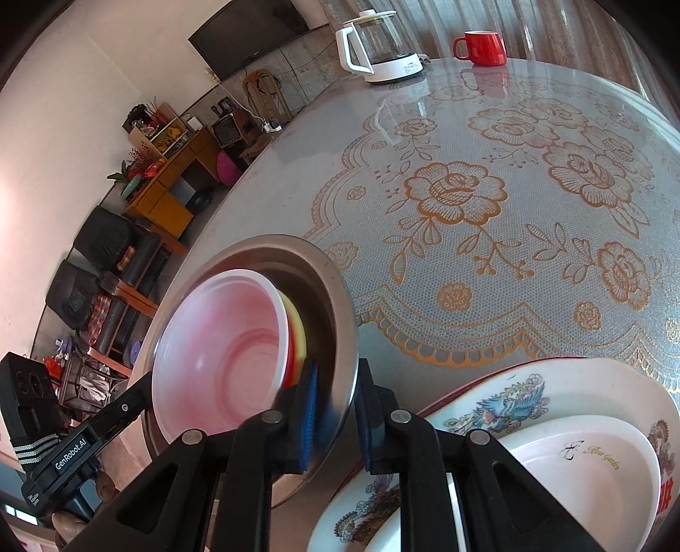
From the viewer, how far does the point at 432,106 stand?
0.924 ft

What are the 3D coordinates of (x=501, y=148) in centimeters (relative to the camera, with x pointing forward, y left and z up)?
(19.1, -16.8, 14.9)

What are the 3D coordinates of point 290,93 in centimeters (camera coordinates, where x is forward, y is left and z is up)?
(163.4, 35.1, 166.2)

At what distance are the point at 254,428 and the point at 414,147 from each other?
28.8cm

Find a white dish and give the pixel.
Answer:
[595, 476]

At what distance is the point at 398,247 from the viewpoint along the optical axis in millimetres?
184

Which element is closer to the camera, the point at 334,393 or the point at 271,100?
the point at 334,393

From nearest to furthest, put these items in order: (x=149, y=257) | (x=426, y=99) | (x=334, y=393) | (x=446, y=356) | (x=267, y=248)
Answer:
(x=334, y=393) < (x=446, y=356) < (x=267, y=248) < (x=426, y=99) < (x=149, y=257)

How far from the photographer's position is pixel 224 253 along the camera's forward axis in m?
0.179

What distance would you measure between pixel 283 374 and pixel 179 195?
10.198 feet

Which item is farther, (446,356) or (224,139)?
(224,139)

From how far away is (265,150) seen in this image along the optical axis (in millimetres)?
426

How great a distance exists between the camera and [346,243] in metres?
0.208

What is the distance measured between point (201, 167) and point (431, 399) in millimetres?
3019

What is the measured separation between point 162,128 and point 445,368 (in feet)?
11.035

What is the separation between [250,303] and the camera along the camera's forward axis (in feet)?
0.516

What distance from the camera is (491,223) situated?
0.161m

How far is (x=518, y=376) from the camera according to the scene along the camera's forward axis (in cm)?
7.8
